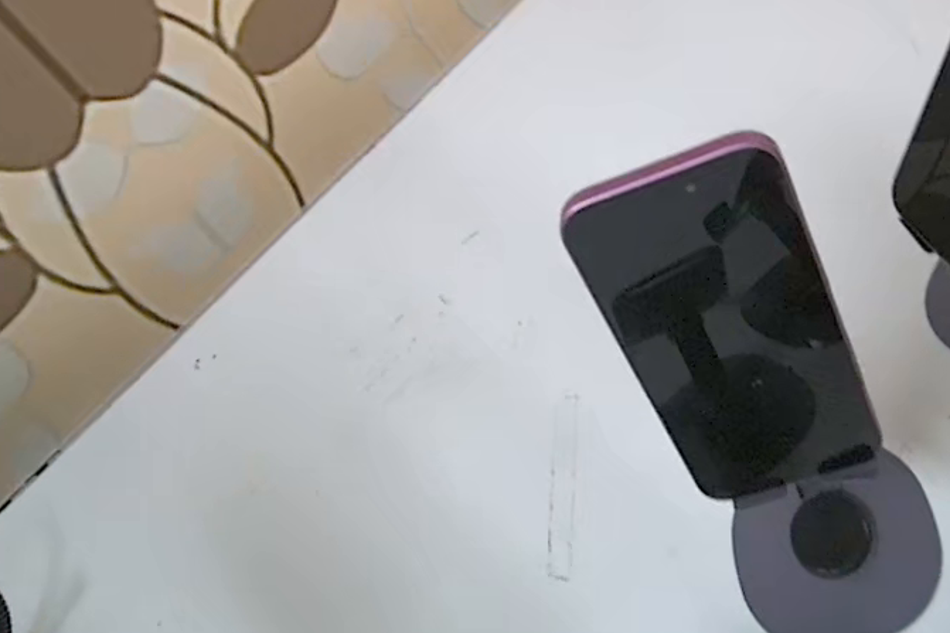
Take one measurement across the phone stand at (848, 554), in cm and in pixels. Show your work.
Actual span ≈ 8.3 cm
Opposite edges: (742, 592), (937, 524)
Span in pixels = √((937 − 742)² + (592 − 524)²) = 207 px
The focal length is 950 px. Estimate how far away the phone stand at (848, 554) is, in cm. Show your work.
Depth = focal length × actual span ÷ span in pixels = 950 × 8.3 ÷ 207 = 38.1 cm
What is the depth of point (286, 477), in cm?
53.8
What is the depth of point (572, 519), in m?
0.450
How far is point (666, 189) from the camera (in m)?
0.286
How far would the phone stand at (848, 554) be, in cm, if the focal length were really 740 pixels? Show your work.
Depth = focal length × actual span ÷ span in pixels = 740 × 8.3 ÷ 207 = 29.7 cm
